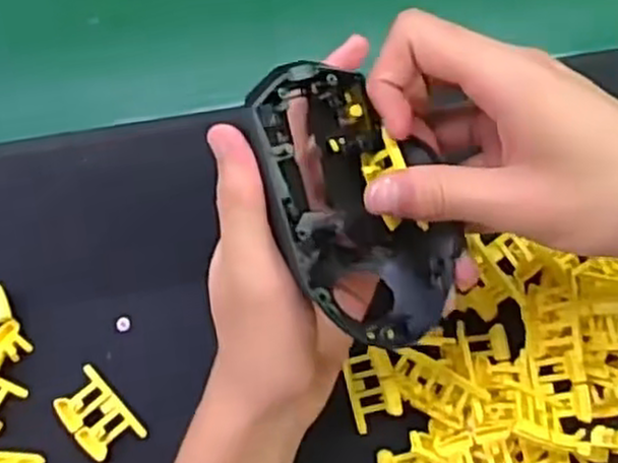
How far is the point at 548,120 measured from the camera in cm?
28.2

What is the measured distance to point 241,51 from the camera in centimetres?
83.1

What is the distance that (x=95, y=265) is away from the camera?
0.414 metres

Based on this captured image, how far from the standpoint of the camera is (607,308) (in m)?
0.357

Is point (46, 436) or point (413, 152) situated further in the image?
point (46, 436)

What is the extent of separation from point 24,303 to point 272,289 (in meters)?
0.172

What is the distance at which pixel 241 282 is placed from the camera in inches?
11.88

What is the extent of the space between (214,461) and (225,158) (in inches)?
4.84

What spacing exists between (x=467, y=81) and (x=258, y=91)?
0.081m

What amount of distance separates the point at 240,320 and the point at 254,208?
0.044 meters

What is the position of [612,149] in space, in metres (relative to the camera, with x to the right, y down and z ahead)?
(0.112, -0.030, 0.281)

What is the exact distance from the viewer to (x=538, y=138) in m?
0.284

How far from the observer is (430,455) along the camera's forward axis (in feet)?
1.211

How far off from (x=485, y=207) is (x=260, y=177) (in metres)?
0.087

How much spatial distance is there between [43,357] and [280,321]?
163mm

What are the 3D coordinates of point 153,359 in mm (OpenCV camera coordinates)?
(-77, 64, 403)

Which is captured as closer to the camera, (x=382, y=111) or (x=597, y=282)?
(x=382, y=111)

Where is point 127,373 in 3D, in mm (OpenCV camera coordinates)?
(-90, 70, 403)

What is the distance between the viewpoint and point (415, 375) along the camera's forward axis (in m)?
0.378

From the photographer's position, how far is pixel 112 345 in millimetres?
407
